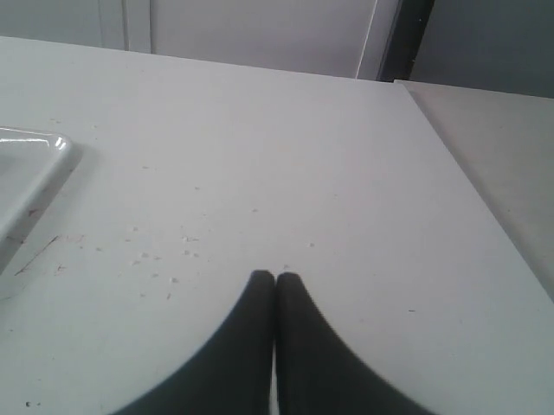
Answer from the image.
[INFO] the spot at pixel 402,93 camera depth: 644 mm.
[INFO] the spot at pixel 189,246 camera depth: 328 mm.
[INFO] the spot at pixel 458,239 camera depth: 373 mm.
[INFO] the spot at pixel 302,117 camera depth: 540 mm.
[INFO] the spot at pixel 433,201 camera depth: 414 mm.
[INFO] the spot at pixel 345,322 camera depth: 287 mm.
